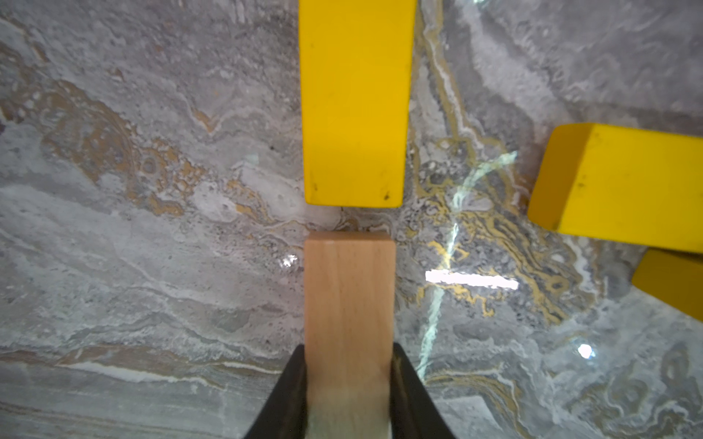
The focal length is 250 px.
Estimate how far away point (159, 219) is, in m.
0.095
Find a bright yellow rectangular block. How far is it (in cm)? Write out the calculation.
Position in the image: (355, 35)
Edge pixels: (301, 103), (408, 103)
Span in the image = 408 − 301 = 107 px
Physical span ≈ 2.9 cm
Depth = focal length × physical span / span in the image = 250 × 2.9 / 107 = 6.8 cm
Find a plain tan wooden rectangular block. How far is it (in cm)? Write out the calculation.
Position in the image: (350, 261)
Edge pixels: (304, 334), (392, 336)
Span in the image = √((392 − 304)² + (336 − 334)²) = 88 px
Physical span ≈ 2.8 cm
Depth = focal length × physical span / span in the image = 250 × 2.8 / 88 = 8.0 cm
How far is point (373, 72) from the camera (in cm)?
6.5
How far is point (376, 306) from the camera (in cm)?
7.9
